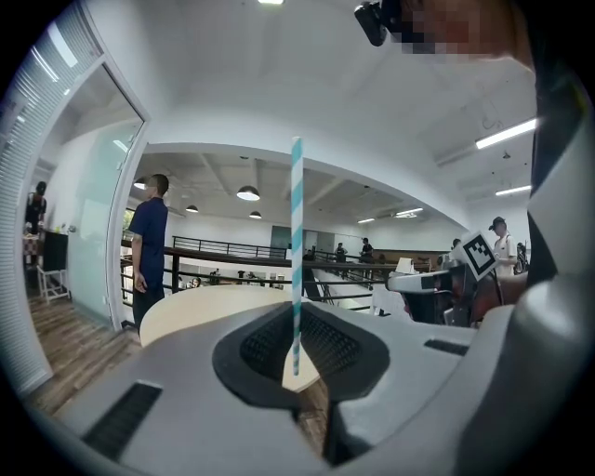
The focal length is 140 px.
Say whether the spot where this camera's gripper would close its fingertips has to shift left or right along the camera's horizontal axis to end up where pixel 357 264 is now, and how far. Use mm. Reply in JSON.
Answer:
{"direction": "right", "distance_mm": 743}

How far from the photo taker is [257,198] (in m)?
3.08

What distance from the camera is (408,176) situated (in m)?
2.00

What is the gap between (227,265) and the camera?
20.849 feet

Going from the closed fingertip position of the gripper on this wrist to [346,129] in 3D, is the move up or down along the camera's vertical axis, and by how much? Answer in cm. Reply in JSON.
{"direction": "up", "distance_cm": 157.9}

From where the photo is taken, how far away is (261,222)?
7.18 meters

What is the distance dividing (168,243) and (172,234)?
0.46 meters

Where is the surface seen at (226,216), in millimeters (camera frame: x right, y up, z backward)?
(-3517, 998, -6493)

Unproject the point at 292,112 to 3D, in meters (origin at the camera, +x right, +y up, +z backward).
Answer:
(-0.064, 1.608, -1.479)

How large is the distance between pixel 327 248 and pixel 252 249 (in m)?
4.00

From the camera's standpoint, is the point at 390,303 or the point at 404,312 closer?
the point at 404,312

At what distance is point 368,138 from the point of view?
1.76 m

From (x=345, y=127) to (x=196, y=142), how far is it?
6.321ft

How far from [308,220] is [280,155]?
233.88 inches

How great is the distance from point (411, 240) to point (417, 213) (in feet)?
4.26

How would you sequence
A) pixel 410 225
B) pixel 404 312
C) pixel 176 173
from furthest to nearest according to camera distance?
pixel 410 225 → pixel 176 173 → pixel 404 312

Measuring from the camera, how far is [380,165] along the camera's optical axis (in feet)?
5.92

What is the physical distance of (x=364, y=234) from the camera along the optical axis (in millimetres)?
7973

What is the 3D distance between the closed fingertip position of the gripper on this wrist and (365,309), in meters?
2.10

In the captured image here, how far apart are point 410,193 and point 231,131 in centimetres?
280.8

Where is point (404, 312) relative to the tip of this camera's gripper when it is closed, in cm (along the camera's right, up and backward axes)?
(100.5, -67.0, -92.3)

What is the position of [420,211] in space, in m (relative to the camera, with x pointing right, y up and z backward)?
(5.310, 1.067, -4.854)

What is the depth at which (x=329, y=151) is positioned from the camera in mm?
1577

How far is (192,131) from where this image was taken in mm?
1152

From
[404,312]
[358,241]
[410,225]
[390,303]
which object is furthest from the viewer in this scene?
[358,241]

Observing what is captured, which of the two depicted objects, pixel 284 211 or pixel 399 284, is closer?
pixel 399 284

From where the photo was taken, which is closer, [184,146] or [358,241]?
[184,146]
